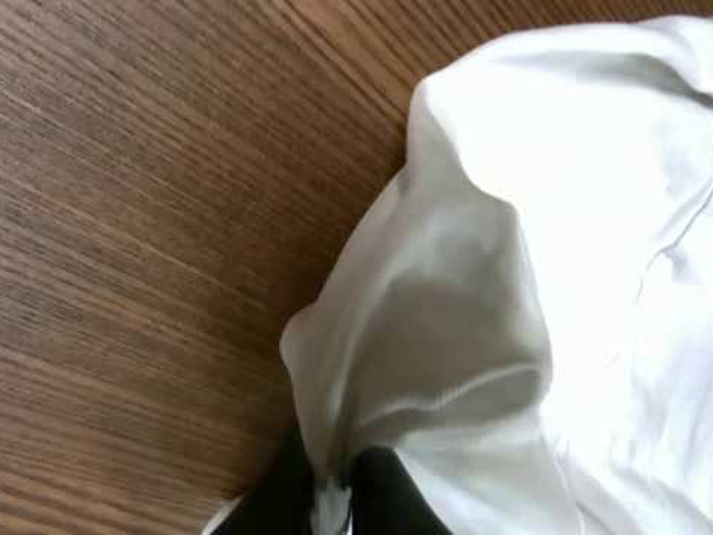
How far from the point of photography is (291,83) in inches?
4.29

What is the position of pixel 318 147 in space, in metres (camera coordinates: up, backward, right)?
(0.029, -0.116, -0.009)

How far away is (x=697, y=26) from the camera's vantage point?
0.140 m

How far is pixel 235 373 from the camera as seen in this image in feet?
0.413

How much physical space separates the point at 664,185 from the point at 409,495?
140mm

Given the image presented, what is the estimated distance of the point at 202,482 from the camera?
0.436 ft

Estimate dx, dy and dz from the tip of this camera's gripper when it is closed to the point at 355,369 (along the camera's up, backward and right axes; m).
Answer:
(0.011, -0.014, 0.004)

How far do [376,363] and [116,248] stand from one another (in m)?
0.065

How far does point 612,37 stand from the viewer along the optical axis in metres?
0.132

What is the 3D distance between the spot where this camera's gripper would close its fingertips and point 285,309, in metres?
0.041

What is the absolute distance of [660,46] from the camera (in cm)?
13.7

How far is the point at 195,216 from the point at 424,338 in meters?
0.064

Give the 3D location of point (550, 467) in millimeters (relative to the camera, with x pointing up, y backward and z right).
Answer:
(-71, -171, 68)

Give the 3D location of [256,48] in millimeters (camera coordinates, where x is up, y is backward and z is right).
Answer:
(48, -104, -22)

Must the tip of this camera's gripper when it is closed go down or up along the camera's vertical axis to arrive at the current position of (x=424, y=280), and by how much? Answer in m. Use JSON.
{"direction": "up", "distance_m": 0.031}

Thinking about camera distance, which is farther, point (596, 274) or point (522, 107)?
point (596, 274)

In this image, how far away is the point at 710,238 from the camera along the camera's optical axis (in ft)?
0.557

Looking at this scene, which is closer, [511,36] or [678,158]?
[511,36]

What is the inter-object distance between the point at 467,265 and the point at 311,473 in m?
0.076

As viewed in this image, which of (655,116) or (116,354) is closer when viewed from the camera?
(116,354)

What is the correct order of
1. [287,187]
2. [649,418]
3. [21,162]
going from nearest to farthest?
[21,162], [287,187], [649,418]

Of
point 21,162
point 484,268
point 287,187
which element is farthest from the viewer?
point 484,268

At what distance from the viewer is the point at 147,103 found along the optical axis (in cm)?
10.0

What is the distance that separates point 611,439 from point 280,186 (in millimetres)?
157

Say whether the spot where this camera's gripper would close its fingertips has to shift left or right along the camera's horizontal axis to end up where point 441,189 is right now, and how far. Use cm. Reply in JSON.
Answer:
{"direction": "right", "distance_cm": 2.6}

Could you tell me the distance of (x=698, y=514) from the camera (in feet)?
0.724
